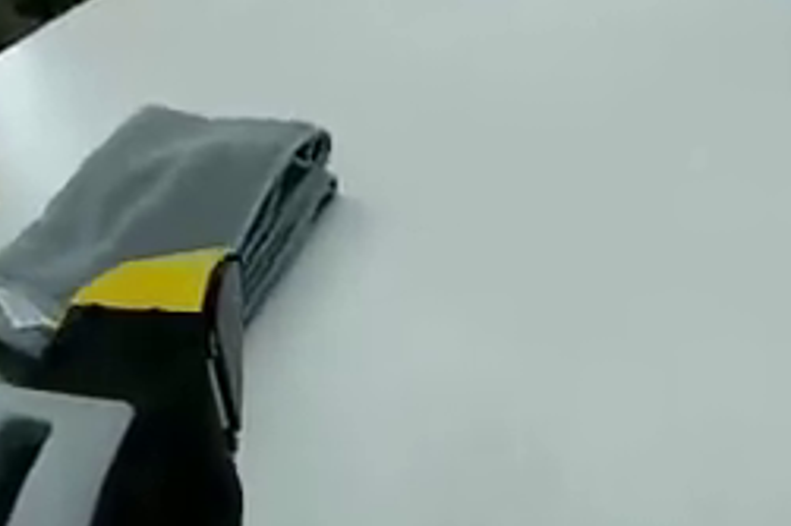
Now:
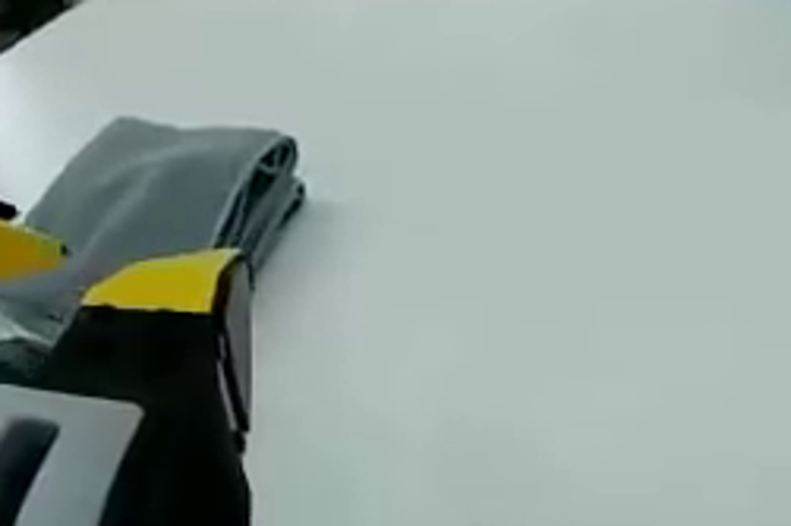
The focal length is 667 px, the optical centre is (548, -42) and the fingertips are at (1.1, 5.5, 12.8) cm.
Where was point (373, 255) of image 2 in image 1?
[397, 252]
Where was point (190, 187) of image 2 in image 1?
[221, 177]
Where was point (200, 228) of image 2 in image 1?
[230, 220]
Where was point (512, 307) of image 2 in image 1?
[542, 307]
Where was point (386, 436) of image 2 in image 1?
[409, 434]
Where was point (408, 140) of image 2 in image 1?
[440, 137]
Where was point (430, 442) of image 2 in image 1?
[454, 441]
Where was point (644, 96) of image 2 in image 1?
[680, 100]
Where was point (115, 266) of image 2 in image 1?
[114, 262]
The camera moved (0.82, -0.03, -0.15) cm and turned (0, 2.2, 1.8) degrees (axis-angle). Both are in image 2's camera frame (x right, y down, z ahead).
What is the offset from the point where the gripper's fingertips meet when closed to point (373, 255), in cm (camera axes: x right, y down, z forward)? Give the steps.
In image 1: (397, 252)
Lens distortion: too large to triangulate
Estimated depth ≈ 28.0 cm
Right of the camera ≈ -8.1 cm
Down from the camera ≈ 13.8 cm
From the fingertips = (right, down, depth) - fingertips = (-8.1, 13.8, 28.0) - (1.1, 5.5, 12.8) = (-9.2, 8.3, 15.2) cm
If I closed now, would that point be between the fingertips? no
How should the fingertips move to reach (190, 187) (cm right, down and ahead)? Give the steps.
In image 1: (221, 177)
Lens distortion: too large to triangulate
Estimated depth ≈ 28.4 cm
Right of the camera ≈ -17.8 cm
Down from the camera ≈ 11.4 cm
From the fingertips = (right, down, depth) - fingertips = (-17.8, 11.4, 28.4) - (1.1, 5.5, 12.8) = (-18.9, 5.9, 15.6) cm
If I closed now, would that point be between the fingertips? no
